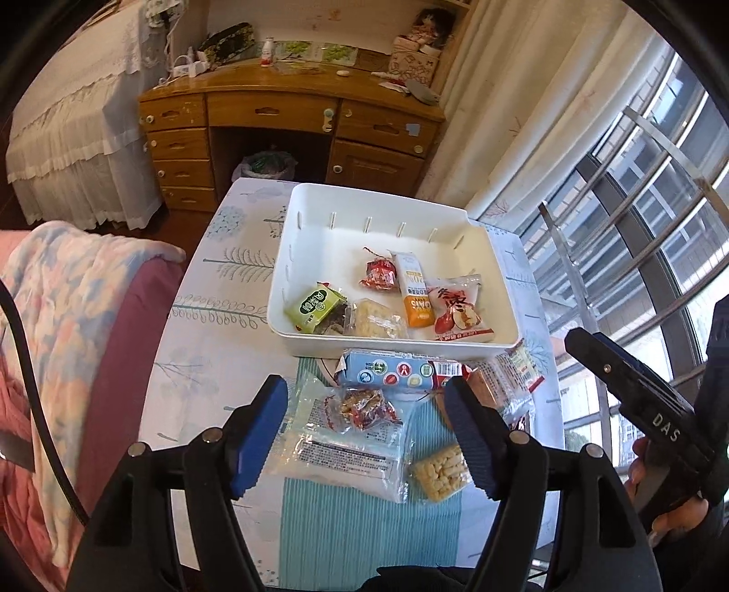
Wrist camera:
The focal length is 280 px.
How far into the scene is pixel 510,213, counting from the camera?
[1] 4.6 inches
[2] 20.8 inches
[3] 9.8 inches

2

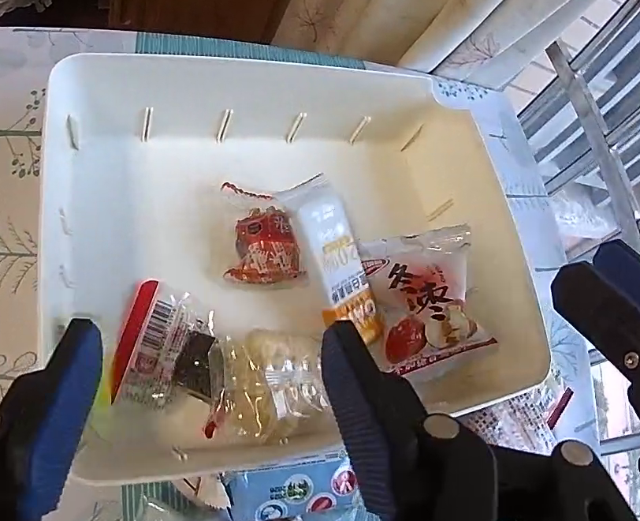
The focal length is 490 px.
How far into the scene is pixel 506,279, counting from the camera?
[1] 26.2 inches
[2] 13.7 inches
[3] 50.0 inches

2

